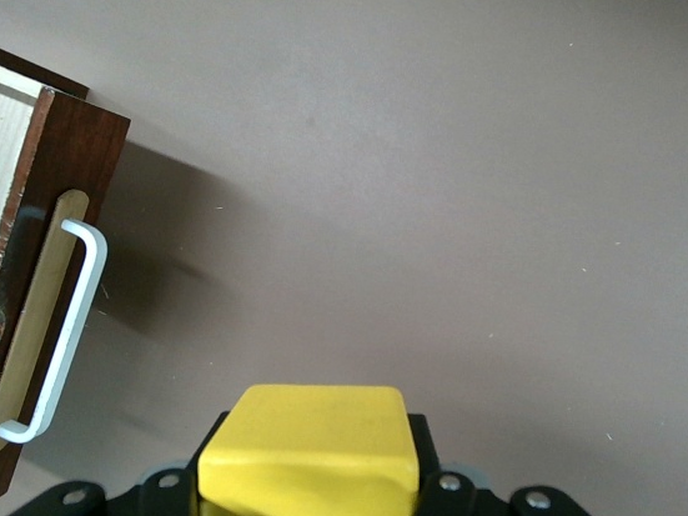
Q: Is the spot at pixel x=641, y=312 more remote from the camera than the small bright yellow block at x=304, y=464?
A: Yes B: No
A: A
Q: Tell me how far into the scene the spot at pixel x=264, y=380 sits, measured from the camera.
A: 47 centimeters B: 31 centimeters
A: A
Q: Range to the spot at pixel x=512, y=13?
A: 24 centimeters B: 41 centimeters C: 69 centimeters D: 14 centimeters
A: B
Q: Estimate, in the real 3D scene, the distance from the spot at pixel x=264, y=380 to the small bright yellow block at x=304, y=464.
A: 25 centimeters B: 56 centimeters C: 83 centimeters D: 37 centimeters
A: D
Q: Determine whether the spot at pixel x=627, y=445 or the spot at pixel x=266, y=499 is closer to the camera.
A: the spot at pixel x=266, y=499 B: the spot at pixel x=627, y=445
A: A
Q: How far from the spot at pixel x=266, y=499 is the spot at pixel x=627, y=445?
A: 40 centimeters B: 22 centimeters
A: A
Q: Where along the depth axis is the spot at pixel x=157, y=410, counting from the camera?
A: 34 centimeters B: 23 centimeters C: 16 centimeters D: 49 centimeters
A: D
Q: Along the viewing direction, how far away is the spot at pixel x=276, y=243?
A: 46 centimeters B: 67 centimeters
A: A
